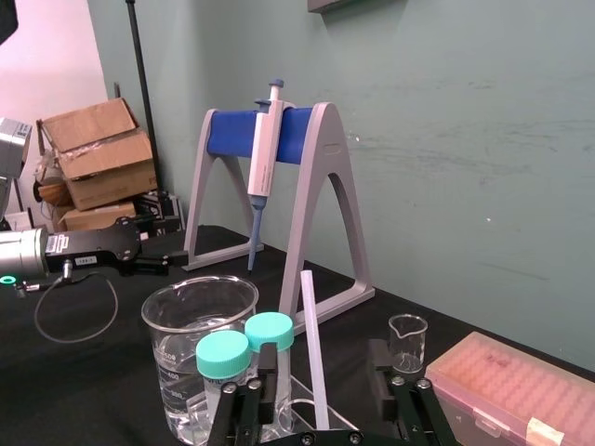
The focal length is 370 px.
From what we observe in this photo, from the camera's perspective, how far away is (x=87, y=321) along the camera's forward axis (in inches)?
19.73

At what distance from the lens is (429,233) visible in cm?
77.0

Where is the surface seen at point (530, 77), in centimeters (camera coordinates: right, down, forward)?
(35.8, -23.7, 56.7)

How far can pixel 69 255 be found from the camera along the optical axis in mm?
397

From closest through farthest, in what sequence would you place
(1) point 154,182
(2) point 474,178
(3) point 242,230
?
(2) point 474,178
(3) point 242,230
(1) point 154,182

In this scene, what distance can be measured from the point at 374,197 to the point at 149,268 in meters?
0.573

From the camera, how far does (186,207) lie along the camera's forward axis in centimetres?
173.7

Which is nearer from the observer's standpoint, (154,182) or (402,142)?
(402,142)

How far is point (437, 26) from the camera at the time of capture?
656 mm

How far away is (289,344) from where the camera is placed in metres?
0.250

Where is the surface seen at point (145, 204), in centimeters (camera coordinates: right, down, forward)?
(-76.2, -11.8, 178.7)

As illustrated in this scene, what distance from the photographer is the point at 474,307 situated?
734 mm

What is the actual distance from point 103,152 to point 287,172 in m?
1.054

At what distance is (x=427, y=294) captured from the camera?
0.813 meters

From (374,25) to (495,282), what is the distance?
22.44 inches

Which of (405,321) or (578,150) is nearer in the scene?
(405,321)

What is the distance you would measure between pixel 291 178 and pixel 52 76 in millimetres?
1981

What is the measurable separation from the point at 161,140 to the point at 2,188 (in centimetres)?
153.9

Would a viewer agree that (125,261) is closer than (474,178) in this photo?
Yes

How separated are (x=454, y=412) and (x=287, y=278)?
0.721 feet

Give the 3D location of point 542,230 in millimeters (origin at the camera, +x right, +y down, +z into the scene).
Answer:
(402, 3, 606)

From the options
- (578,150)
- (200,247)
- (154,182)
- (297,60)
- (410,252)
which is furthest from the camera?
(154,182)

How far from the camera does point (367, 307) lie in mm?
510
